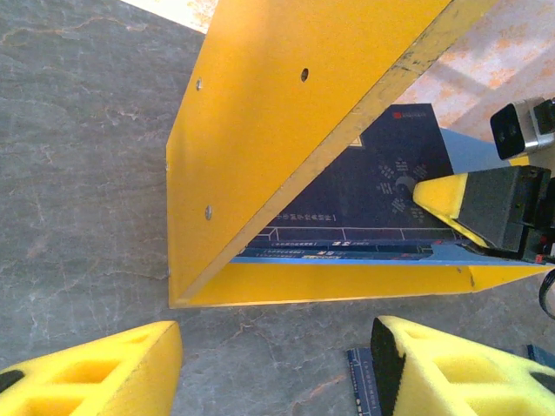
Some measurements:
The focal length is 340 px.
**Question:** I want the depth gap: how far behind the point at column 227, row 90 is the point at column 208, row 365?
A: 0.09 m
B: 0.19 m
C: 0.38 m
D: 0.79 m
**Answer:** A

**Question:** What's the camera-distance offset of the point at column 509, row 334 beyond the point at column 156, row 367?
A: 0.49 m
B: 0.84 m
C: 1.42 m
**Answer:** A

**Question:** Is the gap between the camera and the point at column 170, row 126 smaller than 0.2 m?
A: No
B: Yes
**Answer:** A

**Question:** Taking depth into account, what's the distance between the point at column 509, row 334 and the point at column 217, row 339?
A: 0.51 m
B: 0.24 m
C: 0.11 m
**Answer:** A

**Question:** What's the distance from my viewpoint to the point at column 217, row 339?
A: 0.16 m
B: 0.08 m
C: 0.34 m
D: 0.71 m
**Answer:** C

